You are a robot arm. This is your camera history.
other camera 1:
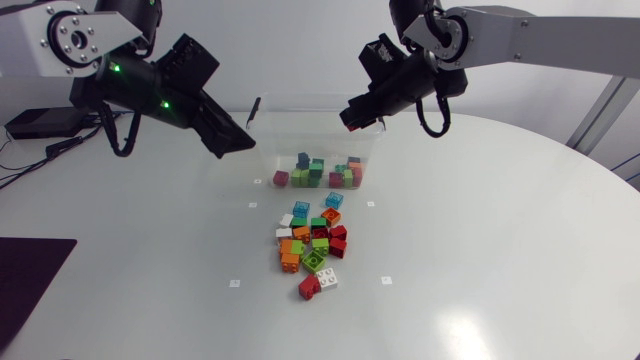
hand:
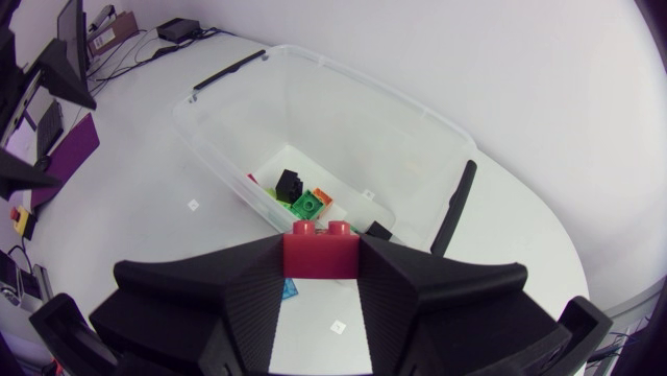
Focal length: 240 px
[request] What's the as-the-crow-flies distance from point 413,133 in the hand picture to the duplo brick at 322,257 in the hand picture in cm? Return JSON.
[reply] {"estimate_cm": 20.3}
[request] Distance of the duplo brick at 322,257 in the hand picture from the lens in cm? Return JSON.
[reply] {"estimate_cm": 9.5}
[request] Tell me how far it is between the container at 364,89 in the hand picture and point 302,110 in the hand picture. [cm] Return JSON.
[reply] {"estimate_cm": 11.2}
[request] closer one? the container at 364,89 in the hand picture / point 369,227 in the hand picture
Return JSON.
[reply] {"estimate": "container at 364,89 in the hand picture"}
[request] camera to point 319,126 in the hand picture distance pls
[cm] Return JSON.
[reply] {"estimate_cm": 34.1}
